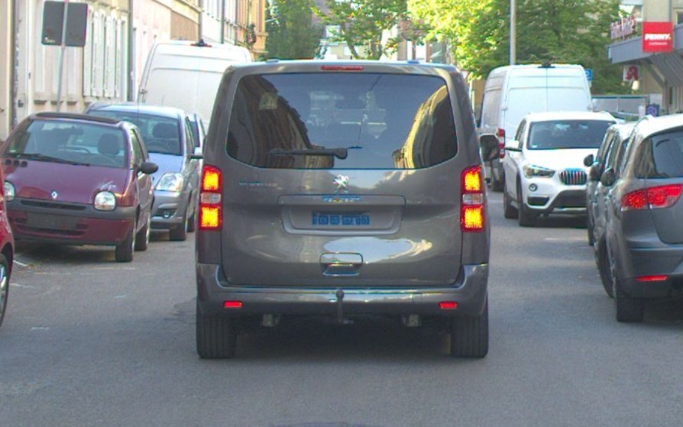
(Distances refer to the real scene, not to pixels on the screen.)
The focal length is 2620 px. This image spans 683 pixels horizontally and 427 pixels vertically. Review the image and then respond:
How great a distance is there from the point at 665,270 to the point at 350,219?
438cm

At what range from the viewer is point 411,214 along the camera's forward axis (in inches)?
617

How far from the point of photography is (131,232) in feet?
86.7

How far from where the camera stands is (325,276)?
15685 millimetres

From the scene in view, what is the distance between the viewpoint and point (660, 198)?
63.9 feet

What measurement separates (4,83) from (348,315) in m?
26.6

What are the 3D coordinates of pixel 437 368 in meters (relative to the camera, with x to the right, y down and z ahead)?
(0.60, 0.96, 16.28)

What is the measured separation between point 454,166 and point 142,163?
12.8m

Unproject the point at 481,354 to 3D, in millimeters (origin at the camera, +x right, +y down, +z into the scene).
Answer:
(844, 845, 15773)

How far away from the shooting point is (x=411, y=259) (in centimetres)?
1568

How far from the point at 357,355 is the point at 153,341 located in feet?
6.18

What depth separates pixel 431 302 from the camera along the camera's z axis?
15595mm

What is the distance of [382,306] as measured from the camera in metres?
15.6

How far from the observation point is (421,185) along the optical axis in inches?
617

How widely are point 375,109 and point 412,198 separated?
23.3 inches

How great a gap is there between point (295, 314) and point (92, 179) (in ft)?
36.6

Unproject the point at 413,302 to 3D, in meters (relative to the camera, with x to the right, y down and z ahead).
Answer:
(0.43, 0.53, 15.58)

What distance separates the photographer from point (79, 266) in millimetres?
26423
